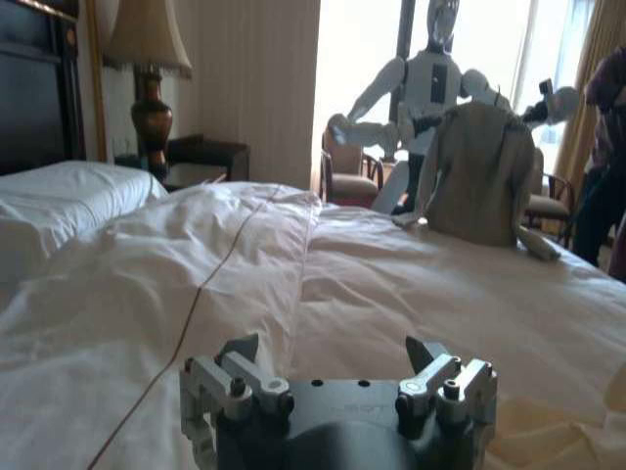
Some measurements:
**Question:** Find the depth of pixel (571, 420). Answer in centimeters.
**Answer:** 48.3 cm

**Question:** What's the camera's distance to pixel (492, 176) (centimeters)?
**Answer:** 126.8 cm

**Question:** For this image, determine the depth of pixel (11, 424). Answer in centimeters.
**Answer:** 33.8 cm

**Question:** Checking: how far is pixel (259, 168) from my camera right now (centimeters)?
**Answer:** 324.1 cm

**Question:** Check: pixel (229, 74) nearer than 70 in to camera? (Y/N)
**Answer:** N

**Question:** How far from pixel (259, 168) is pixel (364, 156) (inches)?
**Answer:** 46.0 in

